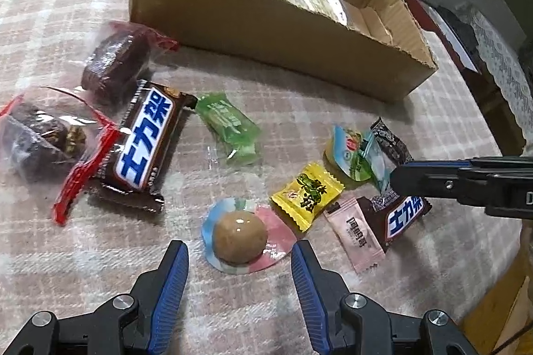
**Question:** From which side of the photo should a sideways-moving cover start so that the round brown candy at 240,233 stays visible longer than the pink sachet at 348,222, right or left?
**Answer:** right

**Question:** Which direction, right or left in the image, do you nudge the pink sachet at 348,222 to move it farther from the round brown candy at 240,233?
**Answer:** right

